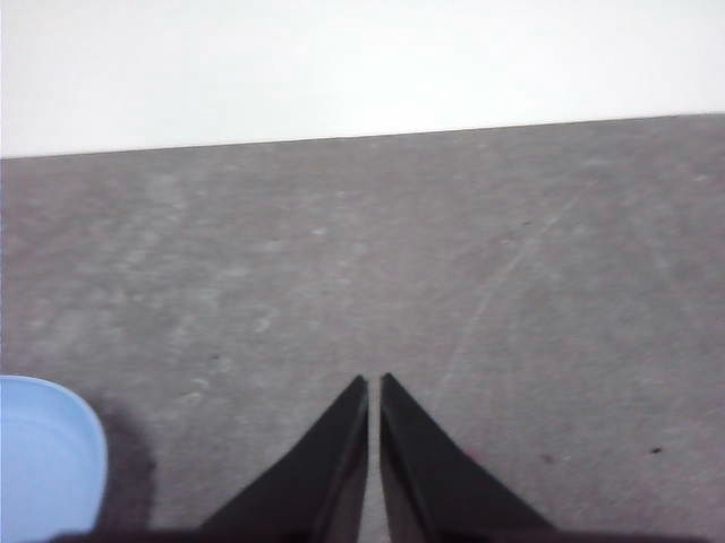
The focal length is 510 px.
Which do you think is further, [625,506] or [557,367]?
[557,367]

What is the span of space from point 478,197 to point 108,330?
35.1cm

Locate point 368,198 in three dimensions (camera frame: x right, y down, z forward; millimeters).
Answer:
(-3, -74, 528)

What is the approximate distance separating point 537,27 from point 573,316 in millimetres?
430

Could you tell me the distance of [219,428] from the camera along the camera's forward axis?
0.28 metres

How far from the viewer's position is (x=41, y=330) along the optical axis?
0.36 meters

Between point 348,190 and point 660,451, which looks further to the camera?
point 348,190

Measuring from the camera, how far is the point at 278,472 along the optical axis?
80 millimetres

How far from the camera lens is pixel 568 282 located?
37.8cm

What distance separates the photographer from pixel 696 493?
23.1cm

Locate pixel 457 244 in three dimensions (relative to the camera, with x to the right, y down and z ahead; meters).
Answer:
(0.073, -0.022, 0.436)

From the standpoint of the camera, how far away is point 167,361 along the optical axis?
32.7 centimetres

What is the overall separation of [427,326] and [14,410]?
0.801 ft

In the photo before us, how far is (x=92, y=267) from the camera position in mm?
434

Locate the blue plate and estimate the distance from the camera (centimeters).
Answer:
(45, 458), 26.0 centimeters

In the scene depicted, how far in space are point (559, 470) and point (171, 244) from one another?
367 mm

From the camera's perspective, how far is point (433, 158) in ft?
2.02

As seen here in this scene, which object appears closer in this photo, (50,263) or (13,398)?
(13,398)
